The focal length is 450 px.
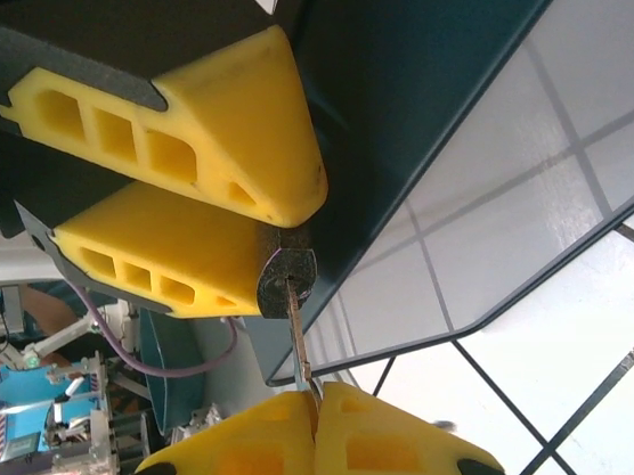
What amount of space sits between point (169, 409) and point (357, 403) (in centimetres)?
68.6

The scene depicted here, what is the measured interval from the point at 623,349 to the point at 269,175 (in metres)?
0.166

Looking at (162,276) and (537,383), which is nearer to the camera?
(162,276)

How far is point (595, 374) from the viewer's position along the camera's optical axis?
0.186 metres

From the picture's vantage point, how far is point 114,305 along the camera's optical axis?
1405mm

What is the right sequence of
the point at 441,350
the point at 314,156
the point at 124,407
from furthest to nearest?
the point at 124,407, the point at 441,350, the point at 314,156

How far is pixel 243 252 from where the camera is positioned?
126mm

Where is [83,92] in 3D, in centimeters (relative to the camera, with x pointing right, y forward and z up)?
(-4.1, 7.8, 2.6)

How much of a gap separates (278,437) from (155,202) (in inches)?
3.35

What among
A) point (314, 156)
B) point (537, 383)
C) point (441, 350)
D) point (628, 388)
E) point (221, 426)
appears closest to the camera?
point (221, 426)

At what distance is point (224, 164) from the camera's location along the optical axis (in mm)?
82

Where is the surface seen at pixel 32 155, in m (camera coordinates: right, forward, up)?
(-0.079, 0.122, 0.023)

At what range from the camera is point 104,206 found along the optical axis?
12.7cm

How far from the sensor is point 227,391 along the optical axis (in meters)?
0.623

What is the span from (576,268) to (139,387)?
383.7 cm

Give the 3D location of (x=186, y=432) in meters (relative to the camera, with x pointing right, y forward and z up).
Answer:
(-0.223, 0.753, -0.333)

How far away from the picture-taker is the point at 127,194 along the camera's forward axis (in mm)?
131

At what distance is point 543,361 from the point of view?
206 millimetres

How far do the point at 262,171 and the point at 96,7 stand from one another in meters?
0.042

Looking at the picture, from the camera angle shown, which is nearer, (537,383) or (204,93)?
(204,93)

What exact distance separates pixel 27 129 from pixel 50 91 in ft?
0.040

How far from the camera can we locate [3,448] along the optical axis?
318.8 centimetres
